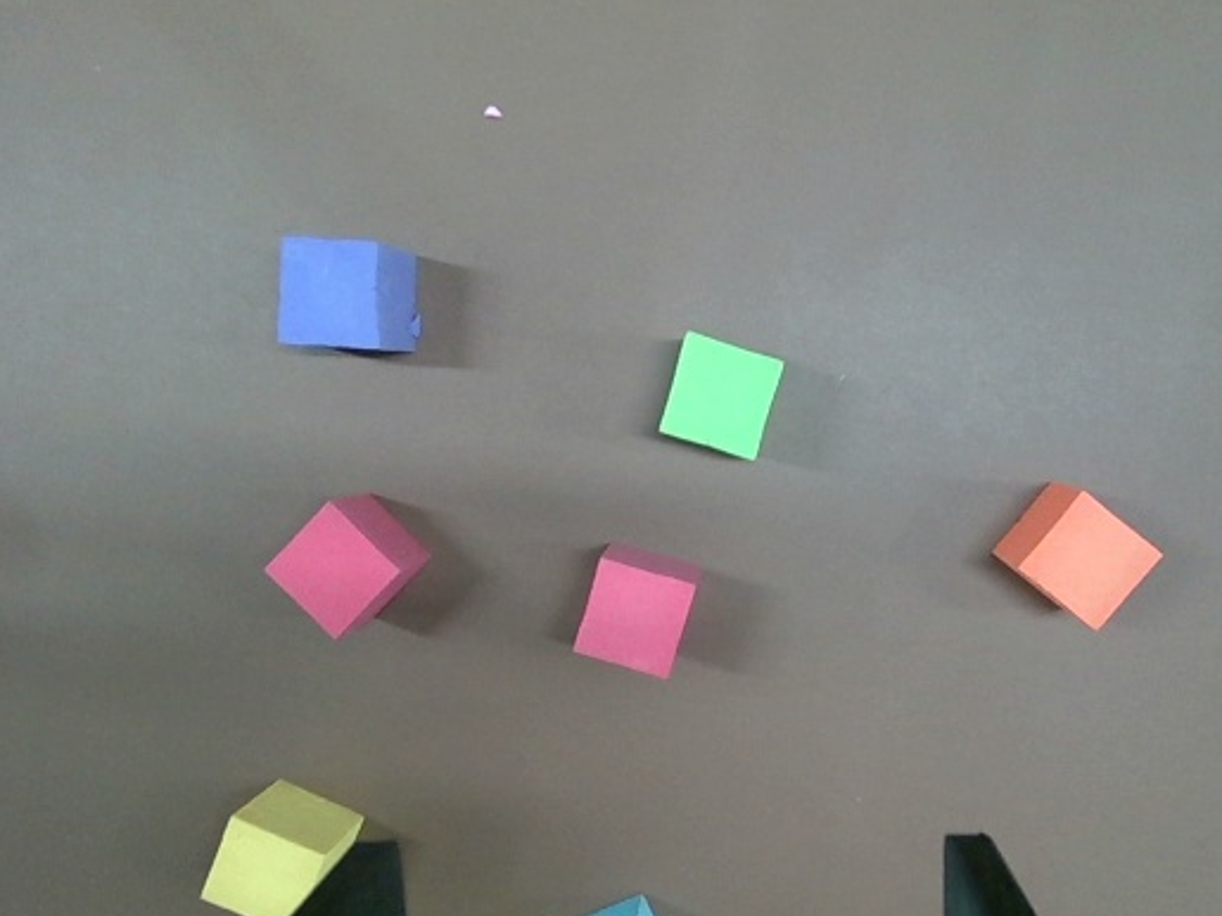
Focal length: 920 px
Q1. If a tool must reach the green block located at (722, 392) from the side facing the yellow block located at (285, 841), is that left or right, from the camera's view?
A1. Left

Q2. Which side of the frame should the arm head for if it wants to touch the deep pink block located at (347, 563): left or right?
A2. Left

Q3. A box must be placed so both the purple block located at (347, 290) and the green block located at (722, 392) are to its right in the image. Which one should it sit just beside, the green block located at (722, 392) or the purple block located at (347, 290)?
A3. The purple block

